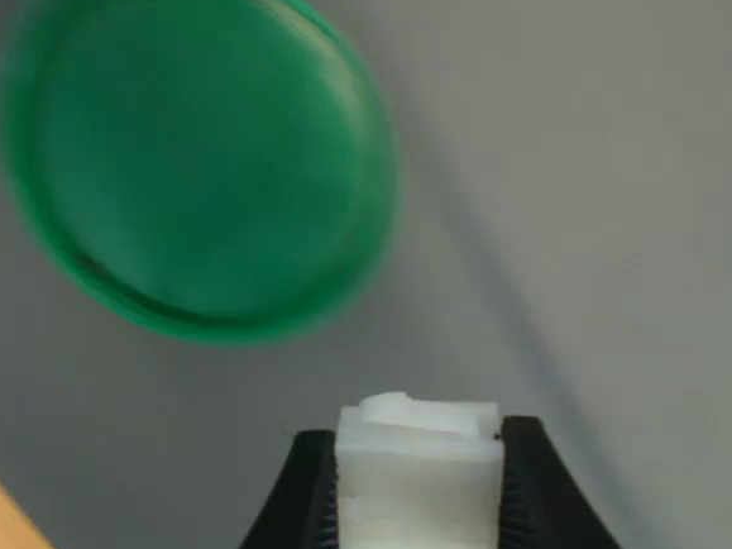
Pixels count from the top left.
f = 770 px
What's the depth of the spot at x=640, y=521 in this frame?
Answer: Approx. 0.220 metres.
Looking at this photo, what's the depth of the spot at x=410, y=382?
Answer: Approx. 0.207 metres.
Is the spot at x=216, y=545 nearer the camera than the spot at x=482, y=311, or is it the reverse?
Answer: The spot at x=482, y=311.
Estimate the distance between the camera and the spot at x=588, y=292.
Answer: Approx. 0.198 metres.
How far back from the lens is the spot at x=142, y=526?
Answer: Approx. 0.222 metres.
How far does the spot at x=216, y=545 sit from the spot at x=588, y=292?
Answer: Approx. 0.128 metres.
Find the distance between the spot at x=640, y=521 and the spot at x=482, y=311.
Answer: Approx. 0.082 metres.
